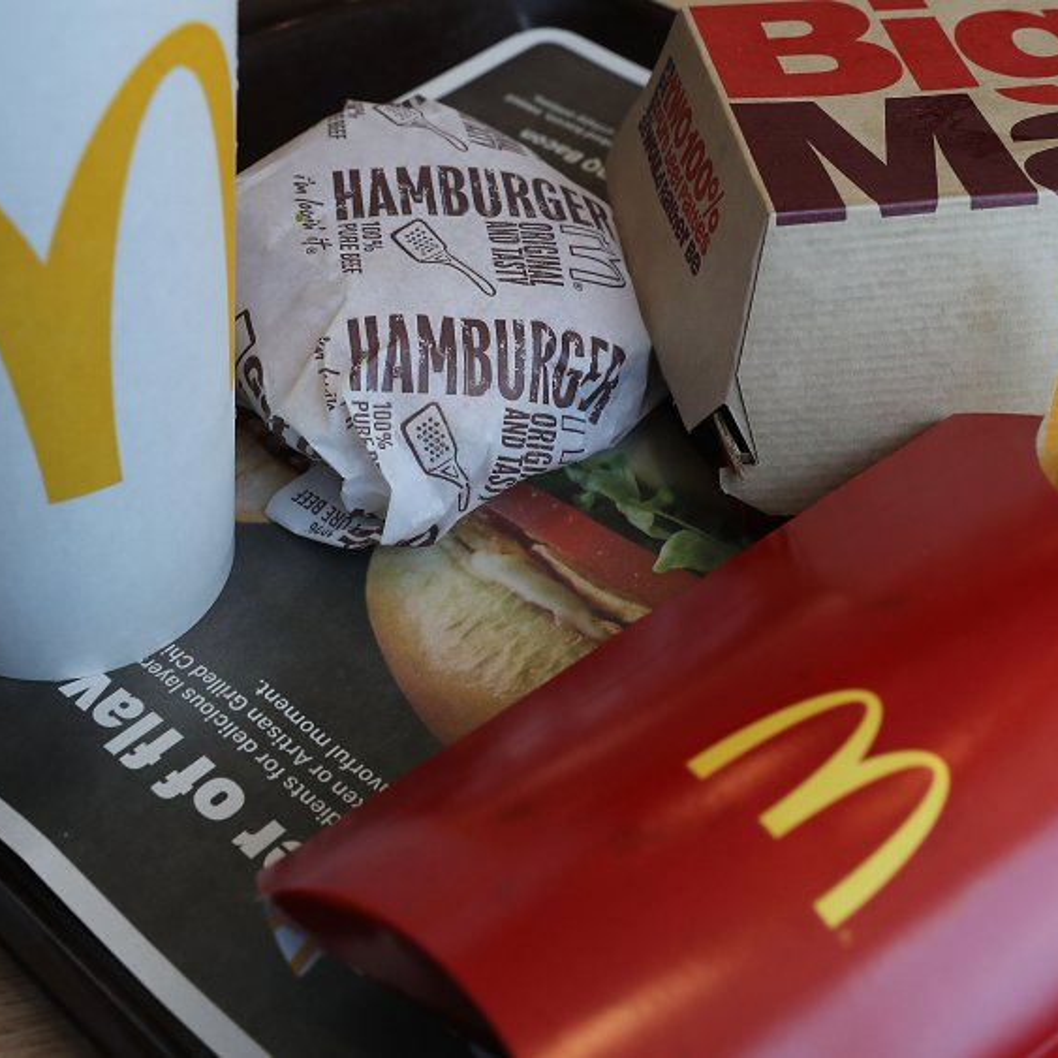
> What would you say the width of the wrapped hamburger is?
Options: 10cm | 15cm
10cm
